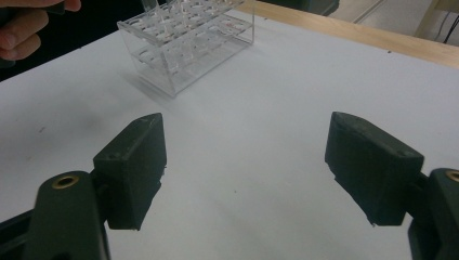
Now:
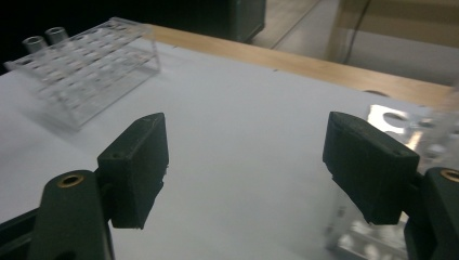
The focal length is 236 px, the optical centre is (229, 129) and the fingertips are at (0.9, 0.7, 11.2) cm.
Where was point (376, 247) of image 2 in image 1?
out of view
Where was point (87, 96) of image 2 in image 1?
[185, 63]
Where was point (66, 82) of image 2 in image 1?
[167, 47]
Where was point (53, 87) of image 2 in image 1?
[154, 50]
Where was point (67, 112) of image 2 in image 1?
[165, 77]
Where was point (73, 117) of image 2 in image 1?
[170, 83]
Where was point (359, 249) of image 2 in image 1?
out of view
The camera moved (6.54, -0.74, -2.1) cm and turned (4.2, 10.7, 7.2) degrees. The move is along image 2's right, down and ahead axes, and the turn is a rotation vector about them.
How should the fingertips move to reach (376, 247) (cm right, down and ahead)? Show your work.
Same point in image 1: out of view, so can't triangulate
Depth by eye ≈ 15.6 cm
Right of the camera = (x - centre x) · depth / focal length = (376 - 229) · 15.6 / 236 = 9.7 cm
Down from the camera = (y - centre y) · depth / focal length = (247 - 129) · 15.6 / 236 = 7.8 cm
From the fingertips = (right, down, depth) - fingertips = (9.7, 7.8, 15.6) - (0.9, 0.7, 11.2) = (8.8, 7.1, 4.4) cm
If I closed now, would that point be between the fingertips? no
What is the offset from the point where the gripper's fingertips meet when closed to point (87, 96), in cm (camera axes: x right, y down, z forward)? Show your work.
Same point in image 1: (185, 63)
Lens distortion: small
Without the rotation = (185, 63) rotated by (-4.2, -10.7, -7.2) degrees = (131, 87)
Disparity in x = 131 - 87 = 44 px
Pixels from centre = 131 - 229 = -98 px
Depth = (focal length · move right - pixels from centre · move ahead) / disparity = (236 · 6.54 - (-98) · (-2.1)) / 44 = (1543.44 - 205.8) / 44 = 1337.64 / 44 = 30.4 cm
Right of the camera ≈ -18.4 cm
Down from the camera ≈ -4.3 cm
From the fingertips = (right, down, depth) - fingertips = (-18.4, -4.3, 30.4) - (0.9, 0.7, 11.2) = (-19.3, -5.0, 19.2) cm
If I closed now, would that point be between the fingertips? no
